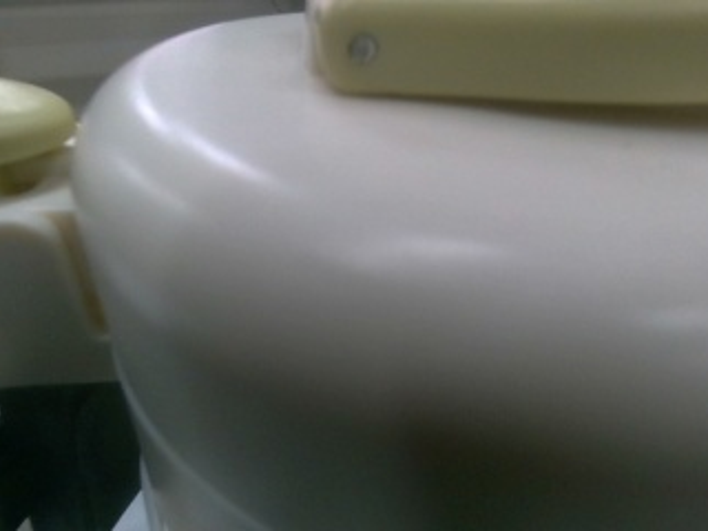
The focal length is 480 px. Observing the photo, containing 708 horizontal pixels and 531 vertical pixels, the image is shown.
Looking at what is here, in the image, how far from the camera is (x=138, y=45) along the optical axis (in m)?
1.285

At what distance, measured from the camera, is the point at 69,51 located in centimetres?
119.7

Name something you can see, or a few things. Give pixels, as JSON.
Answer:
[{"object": "pale yellow handle", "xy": [580, 45]}, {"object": "lid", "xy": [445, 290]}]

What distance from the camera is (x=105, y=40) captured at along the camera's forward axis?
123.4 cm

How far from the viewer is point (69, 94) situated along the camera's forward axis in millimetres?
1236
